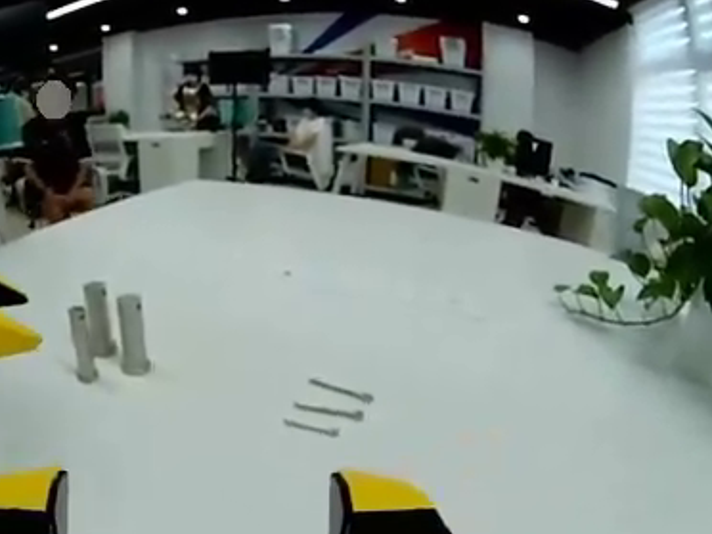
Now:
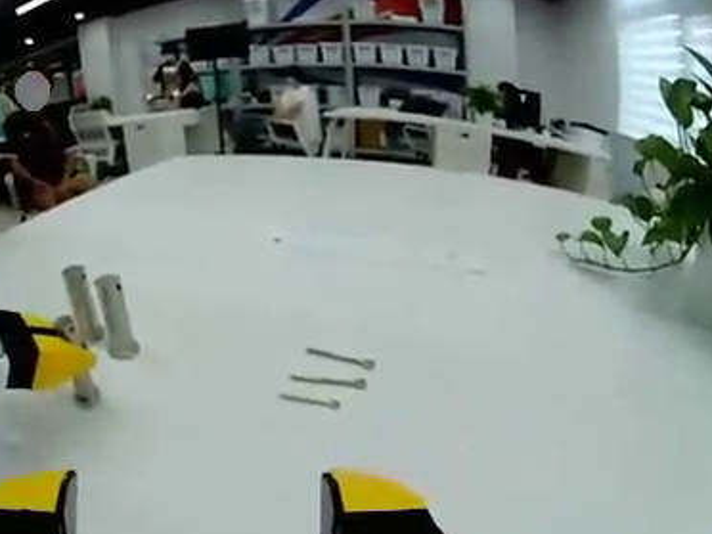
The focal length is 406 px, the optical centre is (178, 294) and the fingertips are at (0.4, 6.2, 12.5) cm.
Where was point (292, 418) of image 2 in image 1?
[292, 444]
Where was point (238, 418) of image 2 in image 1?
[241, 439]
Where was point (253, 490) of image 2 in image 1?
[253, 508]
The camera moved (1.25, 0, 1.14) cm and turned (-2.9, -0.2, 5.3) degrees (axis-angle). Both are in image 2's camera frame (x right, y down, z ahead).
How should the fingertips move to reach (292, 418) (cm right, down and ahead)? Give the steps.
Same point in image 1: (292, 444)
Lens distortion: too large to triangulate
Depth ≈ 23.8 cm
Right of the camera ≈ 7.1 cm
Down from the camera ≈ 7.8 cm
From the fingertips = (right, down, depth) - fingertips = (7.1, 7.8, 23.8) - (0.4, 6.2, 12.5) = (6.7, 1.6, 11.3) cm
Is that point where the fingertips would close? no
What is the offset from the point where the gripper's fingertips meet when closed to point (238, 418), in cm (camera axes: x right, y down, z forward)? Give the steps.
Same point in image 1: (241, 439)
Lens distortion: too large to triangulate
Depth ≈ 24.6 cm
Right of the camera ≈ 3.8 cm
Down from the camera ≈ 7.8 cm
From the fingertips = (right, down, depth) - fingertips = (3.8, 7.8, 24.6) - (0.4, 6.2, 12.5) = (3.4, 1.6, 12.1) cm
Is that point where the fingertips would close? no
